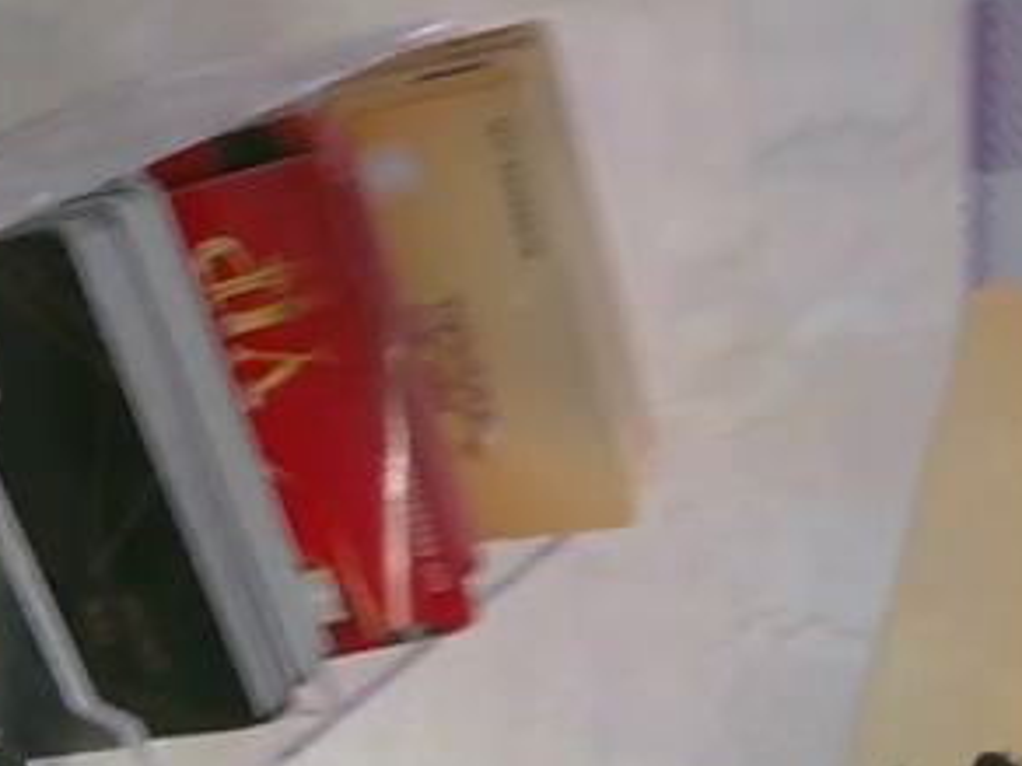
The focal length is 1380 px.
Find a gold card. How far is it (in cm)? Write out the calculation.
Location: (456, 127)
Endpoints: (431, 50), (568, 531)
Apparent span = sqrt((568 - 431)**2 + (531 - 50)**2) = 500 px
Physical span ~ 9.1 cm
Depth = focal length * physical span / apparent span = 1380 * 9.1 / 500 = 25.1 cm
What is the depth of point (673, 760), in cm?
42.3
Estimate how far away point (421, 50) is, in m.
0.23
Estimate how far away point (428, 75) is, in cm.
22.7
